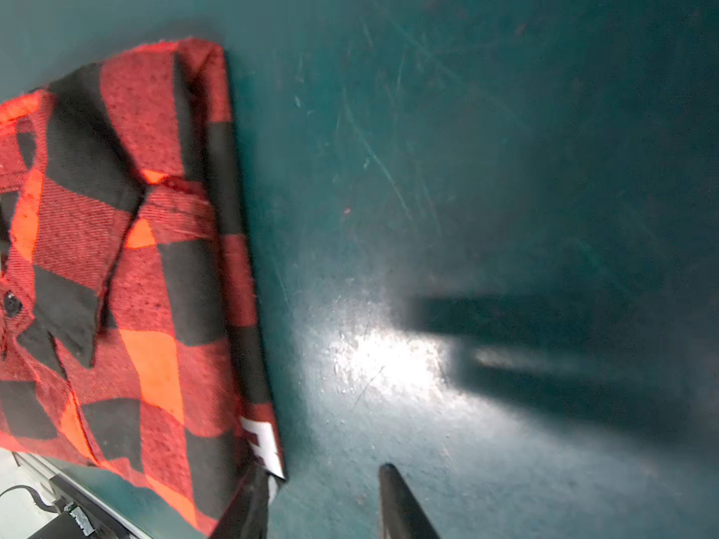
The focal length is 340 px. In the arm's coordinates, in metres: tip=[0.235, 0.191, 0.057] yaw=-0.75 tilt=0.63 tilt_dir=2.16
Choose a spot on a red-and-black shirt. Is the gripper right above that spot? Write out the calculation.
Red-and-black shirt: at (147, 261)
Where the gripper would land: (377, 397)
Offset right in the image ≈ -0.090 m
Offset up in the image ≈ 0.045 m
Image right, in the arm's axes = (cos(yaw), sin(yaw)) = (cos(-0.75), sin(-0.75)) = (0.732, -0.682)
Image up, in the arm's axes = (-sin(yaw), cos(yaw)) = (0.682, 0.732)
Move = offset right × image right + offset up × image up = -0.090 × (0.732, -0.682) + 0.045 × (0.682, 0.732) = (-0.035, 0.094) m
Target = tip + move = (0.235, 0.191) + (-0.035, 0.094) = (0.200, 0.285) m
Distance to move = √((-0.035)² + 0.094²) = 0.100 m
Lined up (within 0.02 m)? 0.100 ≥ 0.02, so no
